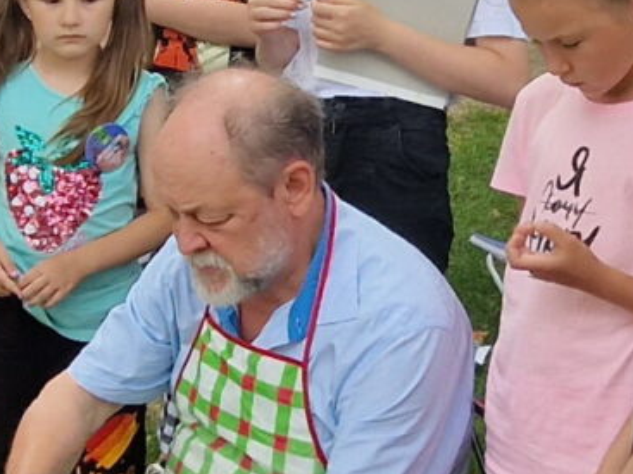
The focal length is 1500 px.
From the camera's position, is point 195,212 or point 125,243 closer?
point 195,212

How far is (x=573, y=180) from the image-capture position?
231 centimetres

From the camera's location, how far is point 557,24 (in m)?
2.20

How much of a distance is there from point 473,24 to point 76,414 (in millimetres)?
1117

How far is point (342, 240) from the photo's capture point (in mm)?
2288

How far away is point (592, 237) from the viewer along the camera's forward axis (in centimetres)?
228

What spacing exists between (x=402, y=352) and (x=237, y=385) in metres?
0.27

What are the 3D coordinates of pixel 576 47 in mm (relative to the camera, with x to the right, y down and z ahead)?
(385, -281, 2216)

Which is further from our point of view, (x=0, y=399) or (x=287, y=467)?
(x=0, y=399)

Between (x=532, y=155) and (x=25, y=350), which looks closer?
(x=532, y=155)

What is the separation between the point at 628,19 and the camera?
220cm

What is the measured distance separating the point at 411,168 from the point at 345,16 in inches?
14.6

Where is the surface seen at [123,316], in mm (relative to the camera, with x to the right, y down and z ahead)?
(-318, 130, 2458)

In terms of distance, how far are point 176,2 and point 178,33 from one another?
294 mm

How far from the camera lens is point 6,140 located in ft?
10.6

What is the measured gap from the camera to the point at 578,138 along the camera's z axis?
2.32 m

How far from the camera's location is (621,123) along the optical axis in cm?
227

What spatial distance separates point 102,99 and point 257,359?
109 cm

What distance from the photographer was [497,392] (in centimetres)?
241

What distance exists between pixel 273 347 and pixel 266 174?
269 mm

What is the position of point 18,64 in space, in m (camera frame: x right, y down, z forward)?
(-0.66, -0.38, 3.27)
